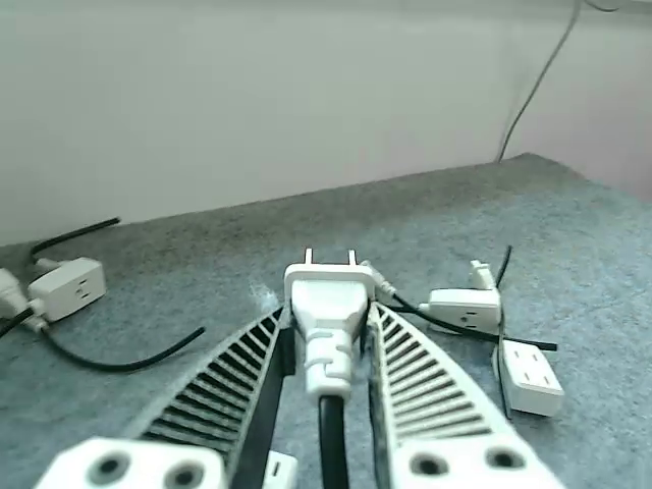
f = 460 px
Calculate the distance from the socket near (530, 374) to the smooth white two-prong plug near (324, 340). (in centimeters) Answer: 21.2
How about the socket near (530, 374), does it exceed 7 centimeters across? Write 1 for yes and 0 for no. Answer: 0
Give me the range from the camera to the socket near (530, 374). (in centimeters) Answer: 28.3
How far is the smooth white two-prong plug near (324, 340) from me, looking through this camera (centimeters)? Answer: 12.1
